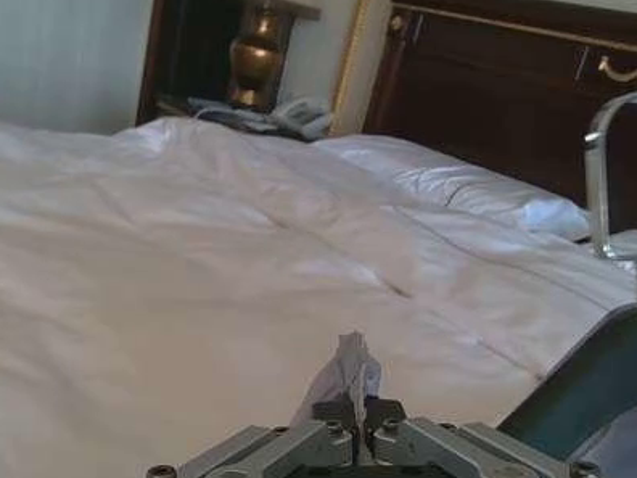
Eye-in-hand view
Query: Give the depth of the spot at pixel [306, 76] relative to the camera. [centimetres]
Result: 269.8
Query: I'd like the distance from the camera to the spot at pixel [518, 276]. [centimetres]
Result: 97.8
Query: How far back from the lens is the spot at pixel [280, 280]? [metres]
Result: 0.875
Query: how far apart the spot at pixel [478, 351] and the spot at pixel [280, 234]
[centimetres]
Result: 40.5
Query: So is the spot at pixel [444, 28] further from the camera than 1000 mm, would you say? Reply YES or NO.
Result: YES
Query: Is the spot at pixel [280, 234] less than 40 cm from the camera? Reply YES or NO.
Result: NO
